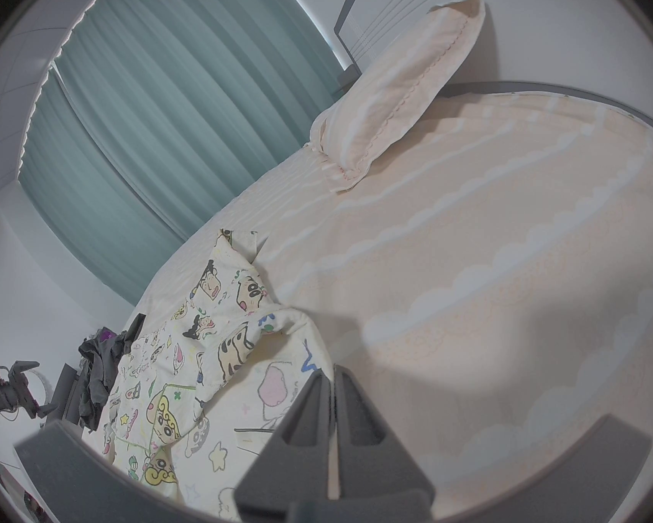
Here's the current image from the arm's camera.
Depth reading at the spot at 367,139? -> The spot at 367,139 sits about 26.7 centimeters away.
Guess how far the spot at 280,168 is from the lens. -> I'd estimate 78.1 centimeters.
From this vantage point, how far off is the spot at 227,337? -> 12.3 centimeters or so.
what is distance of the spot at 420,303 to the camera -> The depth is 10.8 centimeters.
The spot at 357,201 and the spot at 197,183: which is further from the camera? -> It would be the spot at 197,183.
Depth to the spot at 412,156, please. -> About 23.3 centimeters from the camera.
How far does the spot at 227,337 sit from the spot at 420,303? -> Somewhere around 12.7 centimeters.
